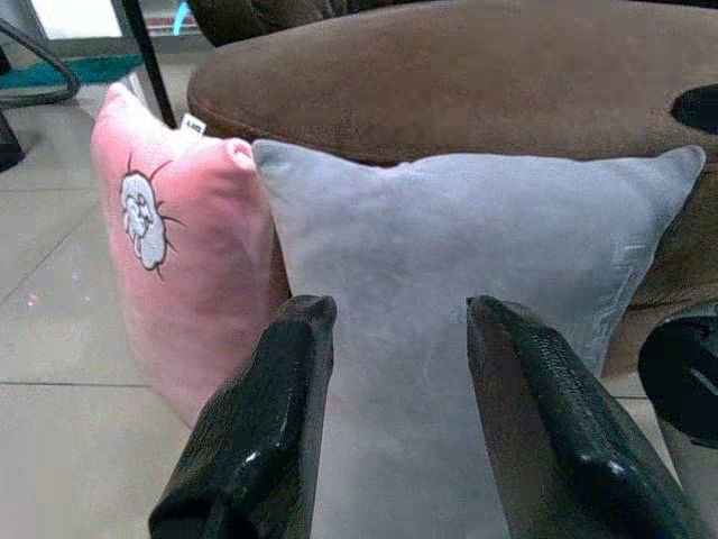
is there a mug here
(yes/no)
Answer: No.
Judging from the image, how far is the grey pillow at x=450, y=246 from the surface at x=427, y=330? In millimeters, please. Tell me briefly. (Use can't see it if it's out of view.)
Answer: 54 millimetres or so.
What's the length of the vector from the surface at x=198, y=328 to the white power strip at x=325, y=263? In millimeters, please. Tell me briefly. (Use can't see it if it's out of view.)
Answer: can't see it
